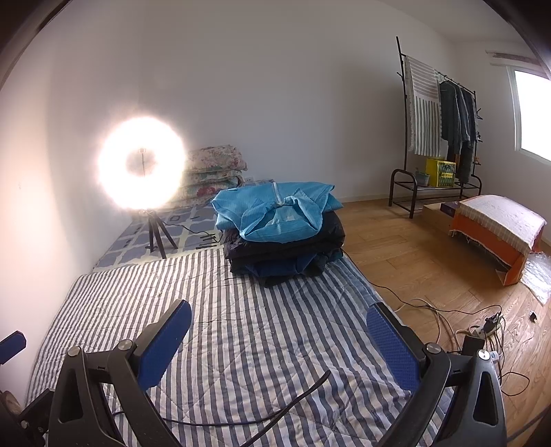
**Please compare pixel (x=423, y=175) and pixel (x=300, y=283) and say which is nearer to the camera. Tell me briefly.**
Pixel (x=300, y=283), it seems.

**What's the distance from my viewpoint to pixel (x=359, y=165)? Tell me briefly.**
Its depth is about 1820 millimetres.

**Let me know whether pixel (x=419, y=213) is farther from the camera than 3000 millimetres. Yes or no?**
No

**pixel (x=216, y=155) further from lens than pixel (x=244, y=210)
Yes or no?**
Yes

